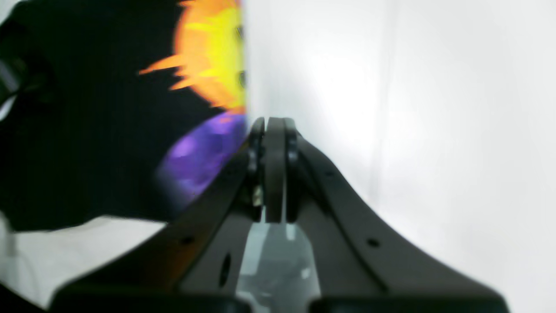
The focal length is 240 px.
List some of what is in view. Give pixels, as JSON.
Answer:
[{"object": "printed cloth", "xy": [208, 57]}]

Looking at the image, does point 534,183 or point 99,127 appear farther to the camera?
point 99,127

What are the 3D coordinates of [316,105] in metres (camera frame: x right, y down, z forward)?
(0.030, -0.040, 0.184)

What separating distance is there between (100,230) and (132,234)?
0.122 feet

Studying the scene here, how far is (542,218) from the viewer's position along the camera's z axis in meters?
0.15

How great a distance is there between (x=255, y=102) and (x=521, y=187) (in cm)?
19.6

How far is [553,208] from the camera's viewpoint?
0.502 ft

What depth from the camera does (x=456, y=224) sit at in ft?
0.54

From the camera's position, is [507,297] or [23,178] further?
[23,178]

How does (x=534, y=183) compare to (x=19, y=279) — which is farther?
(x=19, y=279)

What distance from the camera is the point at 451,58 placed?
165mm

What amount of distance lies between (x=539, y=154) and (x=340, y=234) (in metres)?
0.18

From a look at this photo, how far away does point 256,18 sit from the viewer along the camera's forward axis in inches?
7.60

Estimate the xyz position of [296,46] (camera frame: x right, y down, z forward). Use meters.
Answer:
(0.014, -0.086, 0.187)

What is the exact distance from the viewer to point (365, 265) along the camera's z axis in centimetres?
5.1

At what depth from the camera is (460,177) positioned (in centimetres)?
16.4

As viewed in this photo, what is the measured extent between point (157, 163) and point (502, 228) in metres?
0.26

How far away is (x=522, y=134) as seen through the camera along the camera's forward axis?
0.16 m
